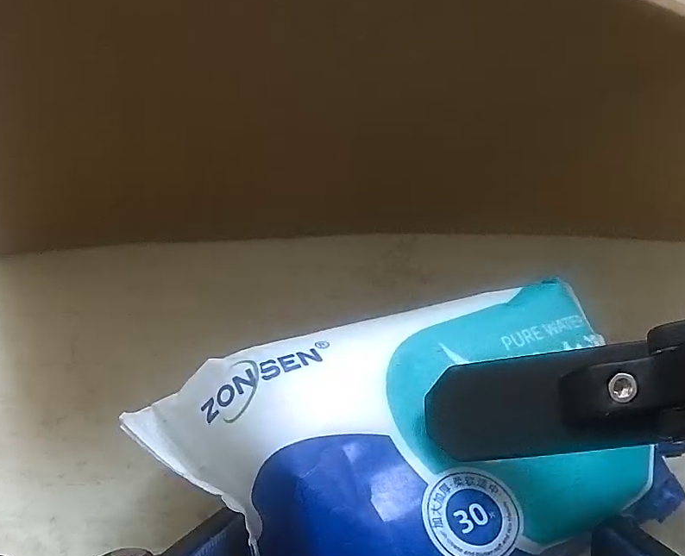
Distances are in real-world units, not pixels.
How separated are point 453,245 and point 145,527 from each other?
14.1 cm

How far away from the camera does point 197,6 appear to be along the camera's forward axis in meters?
0.13

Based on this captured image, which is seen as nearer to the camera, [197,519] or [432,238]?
[197,519]

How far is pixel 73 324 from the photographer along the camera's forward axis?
180 millimetres

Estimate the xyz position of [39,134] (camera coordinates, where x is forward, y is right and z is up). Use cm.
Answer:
(14.8, -7.7, 3.8)

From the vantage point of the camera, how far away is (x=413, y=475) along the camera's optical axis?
12.1 cm

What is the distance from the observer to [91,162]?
16.2cm

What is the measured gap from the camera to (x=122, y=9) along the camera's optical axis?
0.405 feet

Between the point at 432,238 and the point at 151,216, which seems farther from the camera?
the point at 432,238

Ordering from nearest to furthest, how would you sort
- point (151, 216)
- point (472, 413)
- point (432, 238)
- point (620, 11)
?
1. point (472, 413)
2. point (620, 11)
3. point (151, 216)
4. point (432, 238)

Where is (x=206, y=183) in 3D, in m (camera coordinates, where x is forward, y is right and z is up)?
(0.180, -0.039, 0.027)

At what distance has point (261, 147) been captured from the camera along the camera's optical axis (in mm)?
172

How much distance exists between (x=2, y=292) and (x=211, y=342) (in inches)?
2.72

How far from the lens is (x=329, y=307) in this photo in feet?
0.65

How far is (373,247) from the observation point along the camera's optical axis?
0.715ft

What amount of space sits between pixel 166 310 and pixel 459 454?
0.11 metres

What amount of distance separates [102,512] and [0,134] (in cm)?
10.0

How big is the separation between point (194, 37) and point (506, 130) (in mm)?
100

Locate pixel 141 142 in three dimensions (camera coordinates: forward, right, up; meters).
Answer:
(0.160, -0.052, 0.036)

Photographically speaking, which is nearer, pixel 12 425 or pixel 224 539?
pixel 224 539

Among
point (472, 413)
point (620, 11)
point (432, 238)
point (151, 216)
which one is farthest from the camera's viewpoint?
point (432, 238)

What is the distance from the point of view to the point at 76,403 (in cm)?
16.7

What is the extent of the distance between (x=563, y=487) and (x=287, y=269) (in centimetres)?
11.2
